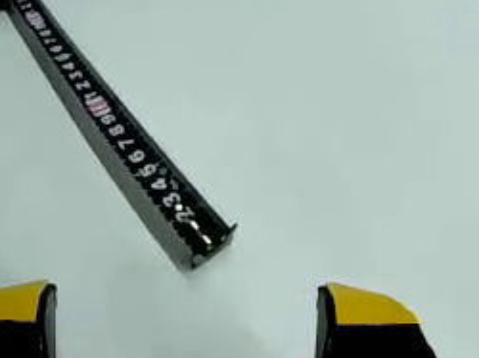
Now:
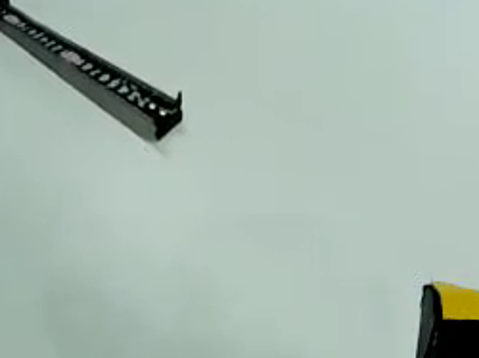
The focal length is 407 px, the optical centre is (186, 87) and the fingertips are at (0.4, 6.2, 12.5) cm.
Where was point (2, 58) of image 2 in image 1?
[13, 66]
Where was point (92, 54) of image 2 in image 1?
[123, 104]
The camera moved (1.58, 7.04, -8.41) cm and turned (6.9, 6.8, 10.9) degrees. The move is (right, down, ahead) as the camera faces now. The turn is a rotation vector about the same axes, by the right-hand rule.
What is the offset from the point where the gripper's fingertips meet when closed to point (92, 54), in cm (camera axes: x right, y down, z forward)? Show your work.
Match in image 1: (123, 104)
Lens distortion: small
With the camera's turn undone = (123, 104) rotated by (-6.9, -6.8, -10.9) degrees = (81, 171)
Parallax in y = 171 − 54 = 117 px
Pixels from centre = 171 − 87 = 84 px
Depth = (focal length × move down − pixels from centre × move ahead) / parallax = (407 × 7.04 − 84 × (-8.41)) / 117 = (2865.28 − (-706.44)) / 117 = 3571.72 / 117 = 30.5 cm
Right of the camera = (x − centre x) × depth / focal length = (92 − 186) × 30.5 / 407 = -7.0 cm
Down from the camera = (y − centre y) × depth / focal length = (54 − 87) × 30.5 / 407 = -2.5 cm
From the fingertips = (right, down, depth) − fingertips = (-7.0, -2.5, 30.5) − (0.4, 6.2, 12.5) = (-7.4, -8.7, 18.0) cm
Is that point where the fingertips would close? no
